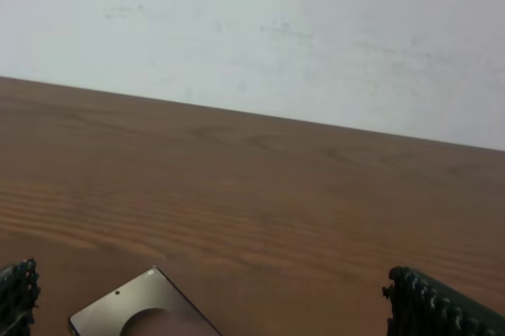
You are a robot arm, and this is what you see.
1. For alignment with the phone @ (142, 318), how should the TCP move sideways and vertically in the tool frame?
Shift 0.056 m left and 0.142 m down.
2. What is the forward (approach-axis) distance from the jaw tips to the phone @ (142, 318)?
Close to 0.107 m.
